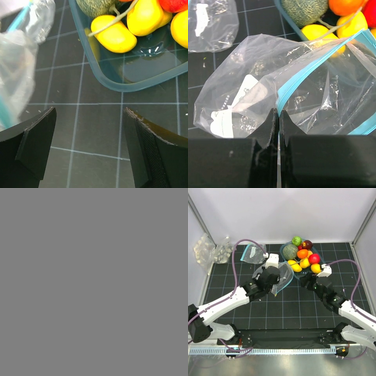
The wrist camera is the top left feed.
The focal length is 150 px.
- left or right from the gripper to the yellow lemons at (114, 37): right
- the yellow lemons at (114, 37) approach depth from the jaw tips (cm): 21.1
